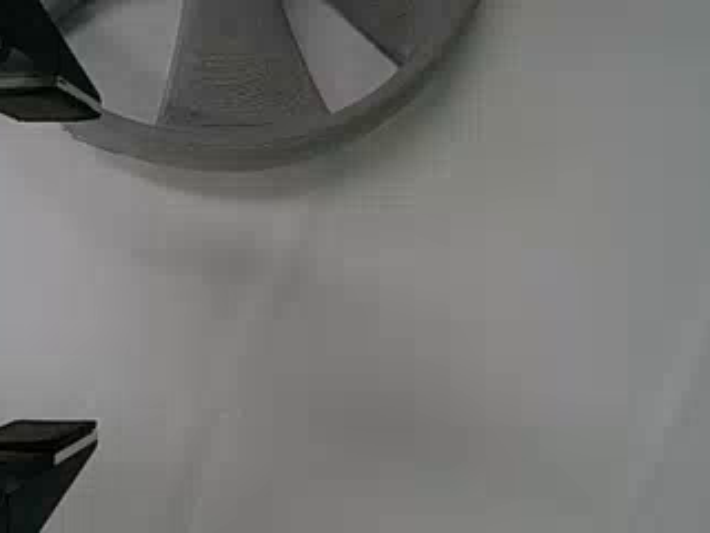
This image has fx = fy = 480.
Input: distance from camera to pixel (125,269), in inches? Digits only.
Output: 10.4
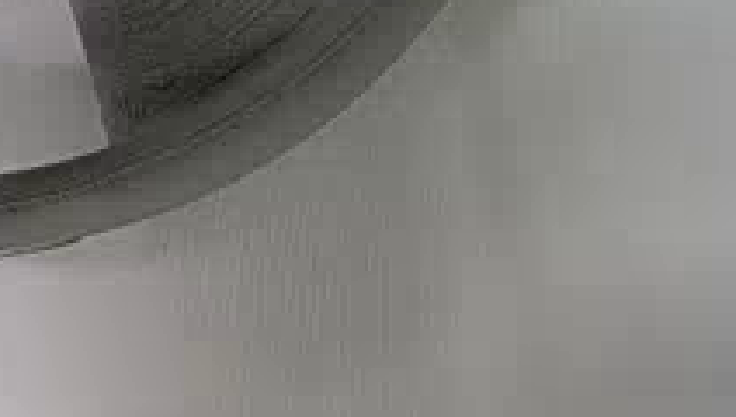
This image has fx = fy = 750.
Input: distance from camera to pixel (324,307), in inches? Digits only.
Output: 8.0
